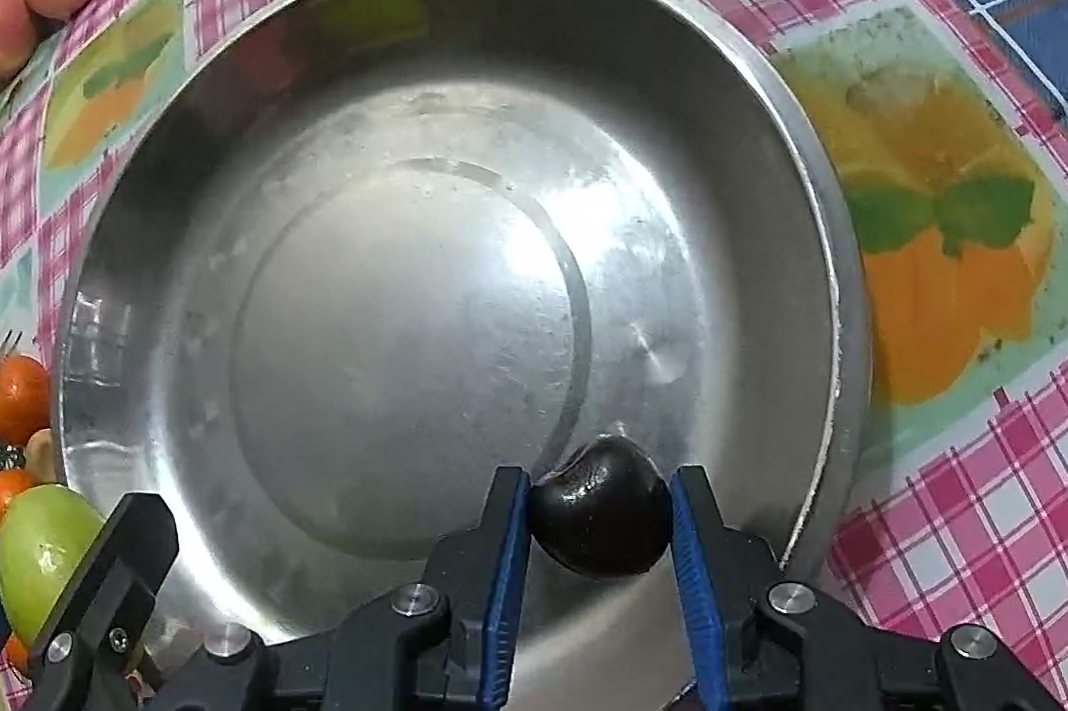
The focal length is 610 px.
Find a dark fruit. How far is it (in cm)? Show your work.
Position in the image: (604, 513)
Opposite edges: (552, 557), (659, 475)
Apparent span = sqrt((659 - 552)**2 + (557 - 475)**2) = 135 px
Physical span ~ 2.6 cm
Distance = focal length * physical span / apparent span = 610 * 2.6 / 135 = 11.7 cm
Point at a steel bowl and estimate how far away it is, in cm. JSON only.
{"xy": [475, 206], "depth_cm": 16.9}
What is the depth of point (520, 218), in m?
0.17
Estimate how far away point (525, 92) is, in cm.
17.2
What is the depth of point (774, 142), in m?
0.13
